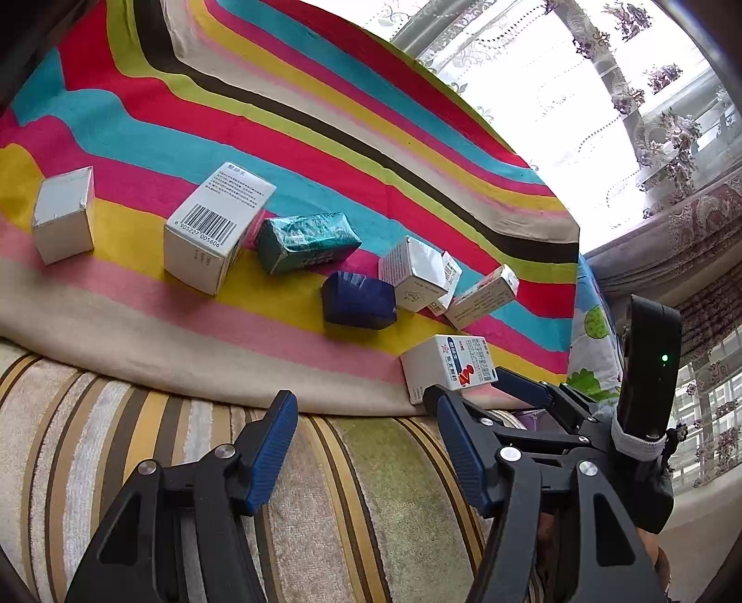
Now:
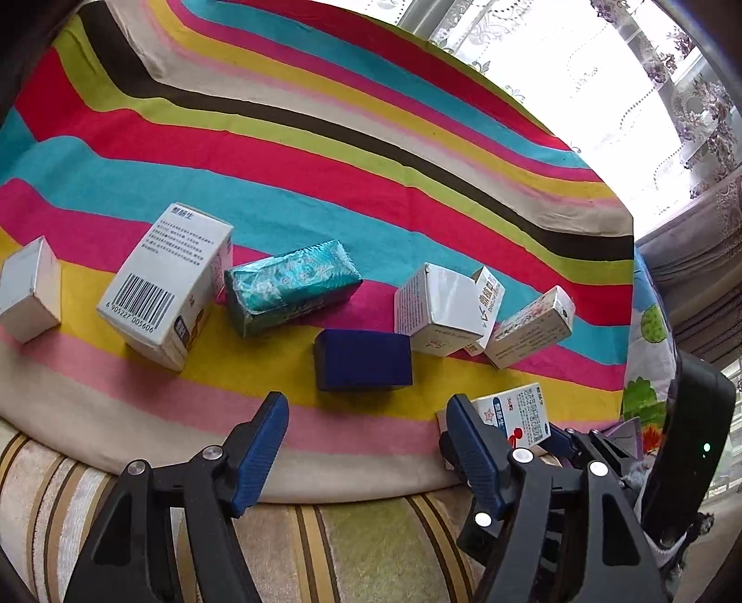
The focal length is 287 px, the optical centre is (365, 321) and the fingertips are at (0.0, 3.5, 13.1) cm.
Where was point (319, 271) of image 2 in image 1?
[331, 230]
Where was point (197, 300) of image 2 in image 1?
[244, 236]
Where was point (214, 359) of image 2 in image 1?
[244, 289]
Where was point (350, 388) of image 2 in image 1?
[348, 322]
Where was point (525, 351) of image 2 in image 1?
[479, 313]
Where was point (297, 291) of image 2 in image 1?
[317, 241]
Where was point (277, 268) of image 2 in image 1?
[303, 223]
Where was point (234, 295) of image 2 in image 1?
[274, 237]
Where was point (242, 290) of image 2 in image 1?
[280, 233]
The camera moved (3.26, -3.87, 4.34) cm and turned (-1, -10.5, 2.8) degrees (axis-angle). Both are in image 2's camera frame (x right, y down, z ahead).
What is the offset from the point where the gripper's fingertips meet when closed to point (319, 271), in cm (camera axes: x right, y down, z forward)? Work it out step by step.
In image 1: (331, 230)
Lens distortion: small
Without the rotation = (331, 230) rotated by (1, 10.5, -2.8) degrees = (379, 226)
Parallax in x = 379 - 319 = 60 px
Pixels from centre = 379 - 365 = 14 px
Depth = (focal length * move right - pixels from centre * move ahead) / parallax = (287 * 3.26 - 14 * 4.34) / 60 = (935.62 - 60.76) / 60 = 874.86 / 60 = 14.6 cm
Right of the camera = (x - centre x) * depth / focal length = (319 - 365) * 14.6 / 287 = -2.3 cm
Down from the camera = (y - centre y) * depth / focal length = (271 - 321) * 14.6 / 287 = -2.5 cm
Offset = (right, down, depth) - fingertips = (-2.3, -2.5, 14.6) - (0.0, 3.5, 13.1) = (-2.3, -6.0, 1.5) cm
Would closing now pinch that exact spot? no
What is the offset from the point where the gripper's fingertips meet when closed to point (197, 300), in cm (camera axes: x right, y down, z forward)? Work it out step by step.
In image 1: (244, 236)
Lens distortion: too large to triangulate
Depth: about 11.3 cm
Right of the camera: about -7.6 cm
Down from the camera: about -0.9 cm
Offset = (right, down, depth) - fingertips = (-7.6, -0.9, 11.3) - (0.0, 3.5, 13.1) = (-7.6, -4.4, -1.8) cm
Would closing now pinch that exact spot? no
